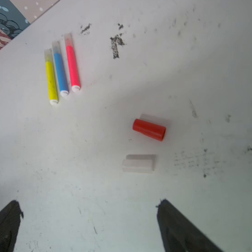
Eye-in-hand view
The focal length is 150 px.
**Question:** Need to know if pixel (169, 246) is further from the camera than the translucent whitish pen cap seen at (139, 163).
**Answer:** Nope

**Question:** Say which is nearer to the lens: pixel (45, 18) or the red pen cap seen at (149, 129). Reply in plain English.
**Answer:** It's the red pen cap seen at (149, 129).

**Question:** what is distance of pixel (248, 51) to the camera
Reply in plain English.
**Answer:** Its depth is about 0.211 m.

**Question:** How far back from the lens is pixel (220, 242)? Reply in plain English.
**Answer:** 0.177 m or so.

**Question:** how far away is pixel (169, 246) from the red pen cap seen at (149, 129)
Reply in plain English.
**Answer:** It's about 0.126 m.

